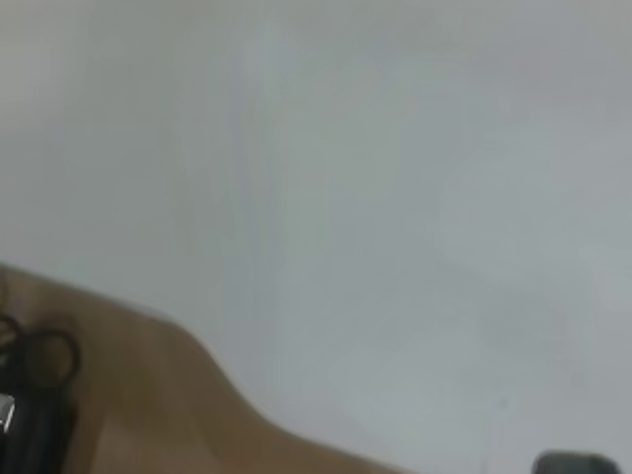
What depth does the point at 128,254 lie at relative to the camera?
0.45 m

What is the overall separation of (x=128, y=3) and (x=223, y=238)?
103 mm

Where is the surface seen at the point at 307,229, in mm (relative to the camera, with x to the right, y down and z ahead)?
(-3, -3, 444)

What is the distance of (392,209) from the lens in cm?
44.1

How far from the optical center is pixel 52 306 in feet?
4.99

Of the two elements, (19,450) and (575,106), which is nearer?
(575,106)

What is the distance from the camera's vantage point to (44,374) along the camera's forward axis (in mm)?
1499

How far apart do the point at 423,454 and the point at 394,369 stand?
30mm

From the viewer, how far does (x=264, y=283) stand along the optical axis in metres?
0.44

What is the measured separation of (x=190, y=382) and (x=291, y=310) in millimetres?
1049

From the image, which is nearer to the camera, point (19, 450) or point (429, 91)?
point (429, 91)

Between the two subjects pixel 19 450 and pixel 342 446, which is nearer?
pixel 342 446

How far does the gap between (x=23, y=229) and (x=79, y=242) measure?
0.076ft

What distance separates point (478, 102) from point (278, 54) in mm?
76

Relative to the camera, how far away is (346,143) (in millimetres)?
450

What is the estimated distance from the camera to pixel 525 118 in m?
0.44

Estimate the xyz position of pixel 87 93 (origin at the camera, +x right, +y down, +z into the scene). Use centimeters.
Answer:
(-8.7, -5.4, 47.2)

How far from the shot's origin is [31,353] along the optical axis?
150.8 centimetres

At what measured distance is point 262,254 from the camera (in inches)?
17.48

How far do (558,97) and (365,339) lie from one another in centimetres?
10.8

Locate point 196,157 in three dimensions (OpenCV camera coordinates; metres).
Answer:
(-0.044, -0.029, 0.458)
